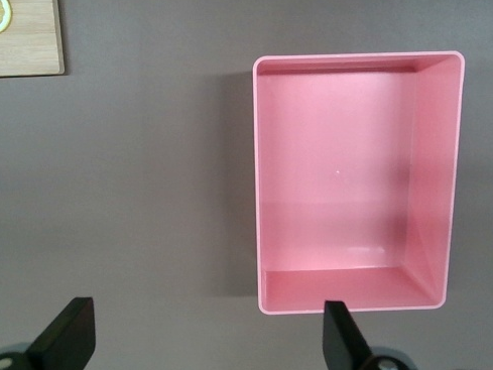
- pixel of the bin: (357,303)
